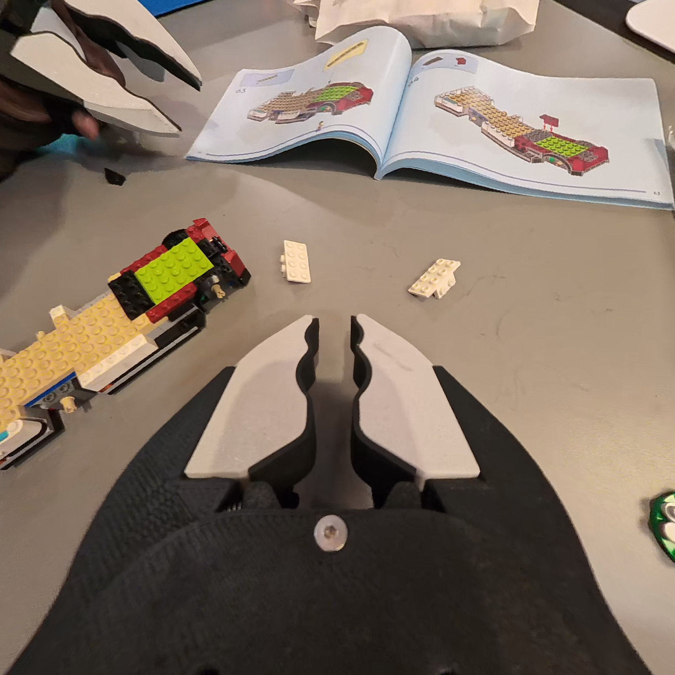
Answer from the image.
camera distance: the booklet @ (475, 120) less than the spot at pixel (666, 542)? -> No
Which one is closer to the lens, the spot at pixel (215, 212) or the white plate @ (296, 261), in this image? -> The white plate @ (296, 261)
Find the difference in distance from the camera, the spot at pixel (627, 53) versus the spot at pixel (119, 2). (in inches) -> 1.9in
Camera-to-spot at pixel (540, 396) range in inches? -> 5.9in
From where this photo was taken, how far away is the spot at pixel (18, 563) in inches? -> 5.8in
What distance separates the spot at pixel (629, 366) from the camera in inches? -> 5.9in
